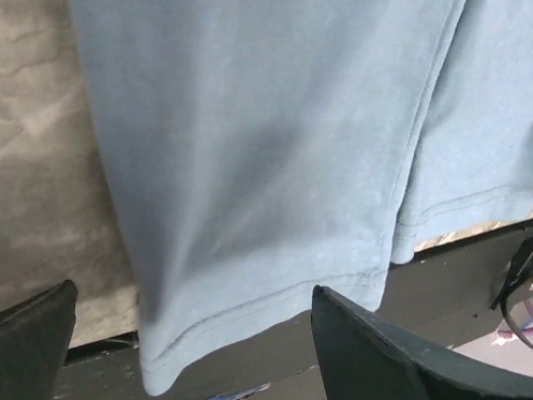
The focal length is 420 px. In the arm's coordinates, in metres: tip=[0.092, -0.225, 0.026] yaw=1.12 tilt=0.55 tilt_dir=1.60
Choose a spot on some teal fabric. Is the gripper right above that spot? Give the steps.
Teal fabric: at (262, 108)
Going straight down, the gripper lands at: (173, 270)
Error right in the picture ≈ 0.038 m
Error up in the picture ≈ 0.055 m
Picture right, in the arm's axes = (cos(yaw), sin(yaw)) = (cos(1.12), sin(1.12)) = (0.436, 0.900)
Picture up, in the arm's axes = (-sin(yaw), cos(yaw)) = (-0.900, 0.436)
Move = error right * picture right + error up * picture up = 0.038 * (0.436, 0.900) + 0.055 * (-0.900, 0.436) = (-0.033, 0.058) m
Goal = tip + move = (0.092, -0.225) + (-0.033, 0.058) = (0.059, -0.167) m
Length of the move = sqrt((-0.033)^2 + 0.058^2) = 0.067 m
Lined up (within 0.02 m)? 0.067 >= 0.02, so no
